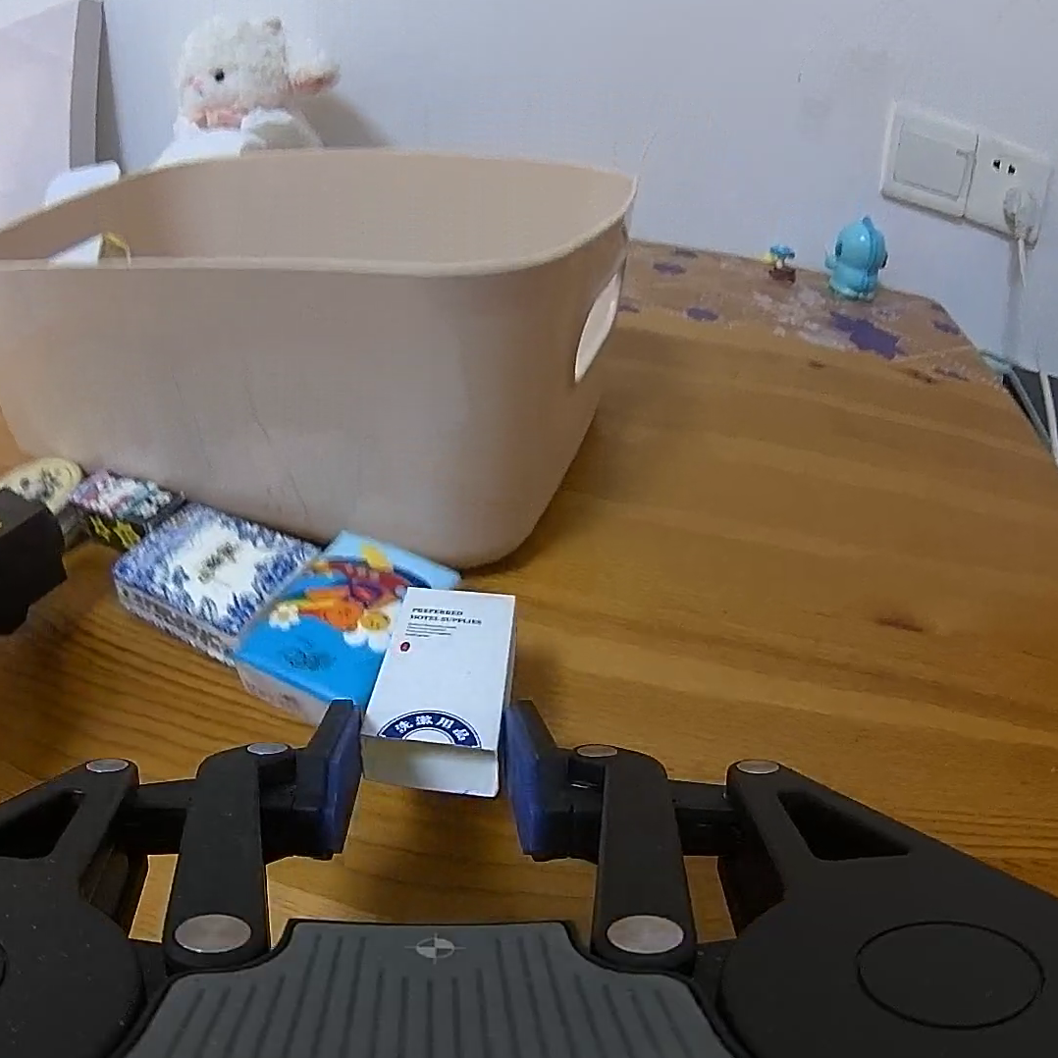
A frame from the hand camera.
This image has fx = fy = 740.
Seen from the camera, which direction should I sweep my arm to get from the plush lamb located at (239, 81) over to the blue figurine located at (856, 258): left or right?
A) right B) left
A
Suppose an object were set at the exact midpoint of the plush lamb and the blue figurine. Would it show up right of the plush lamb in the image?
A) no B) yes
B
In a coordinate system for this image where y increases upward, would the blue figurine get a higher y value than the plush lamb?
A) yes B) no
B
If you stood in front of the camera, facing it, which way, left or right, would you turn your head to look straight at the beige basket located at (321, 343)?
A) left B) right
B
